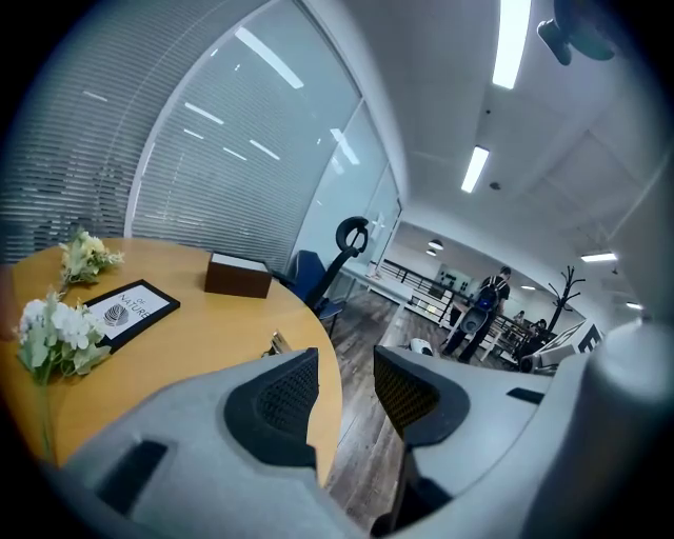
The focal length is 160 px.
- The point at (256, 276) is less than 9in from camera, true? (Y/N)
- N.
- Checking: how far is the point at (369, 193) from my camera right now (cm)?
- Around 200.9cm.
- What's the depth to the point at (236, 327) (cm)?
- Depth: 33.7cm.
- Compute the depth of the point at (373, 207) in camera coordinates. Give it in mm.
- I'd estimate 2300mm.
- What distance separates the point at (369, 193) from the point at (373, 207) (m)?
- approx 0.327m
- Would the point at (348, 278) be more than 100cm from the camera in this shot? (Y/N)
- Y.
